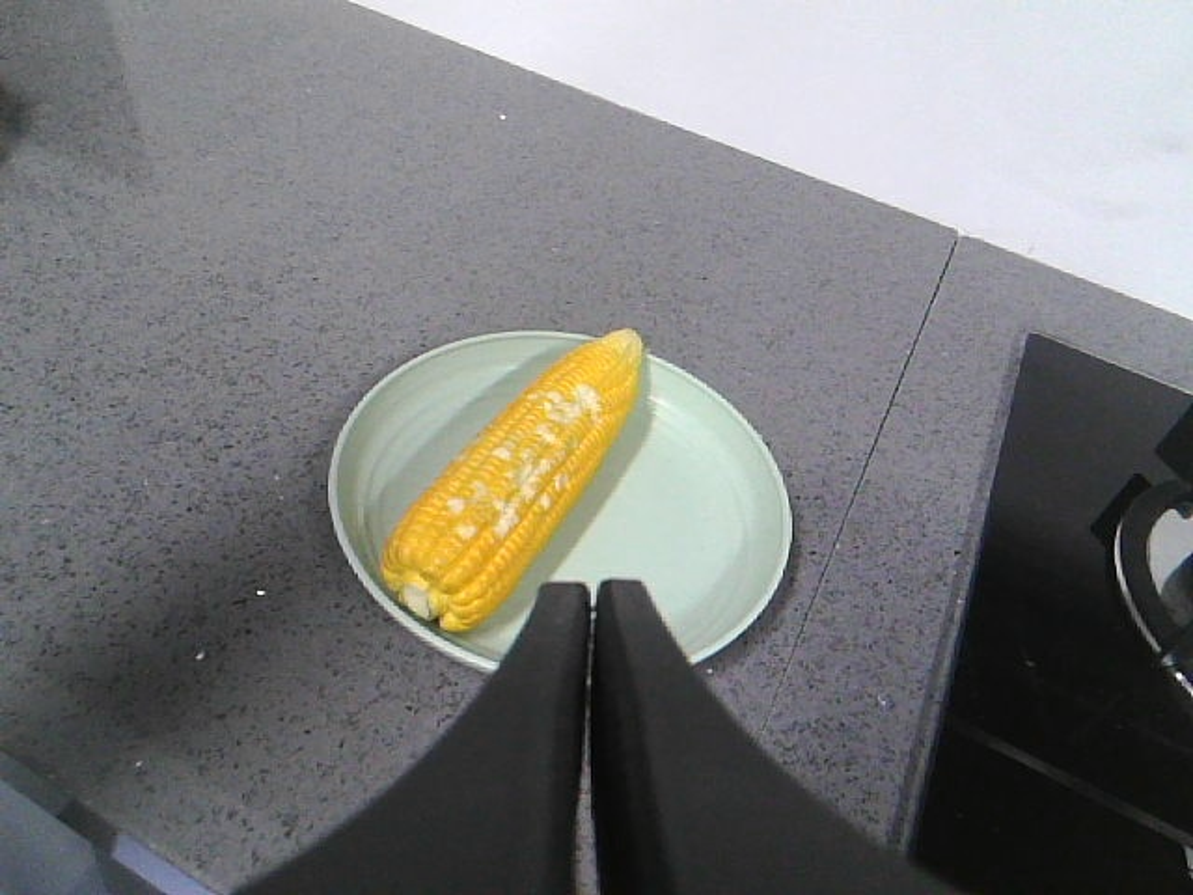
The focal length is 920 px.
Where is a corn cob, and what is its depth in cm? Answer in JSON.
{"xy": [457, 554], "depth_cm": 33.4}
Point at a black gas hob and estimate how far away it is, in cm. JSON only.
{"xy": [1057, 791], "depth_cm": 35.6}
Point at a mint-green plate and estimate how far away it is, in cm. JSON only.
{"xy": [685, 511], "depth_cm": 42.4}
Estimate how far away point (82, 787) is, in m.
0.304
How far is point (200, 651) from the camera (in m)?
0.343
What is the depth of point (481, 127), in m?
0.666
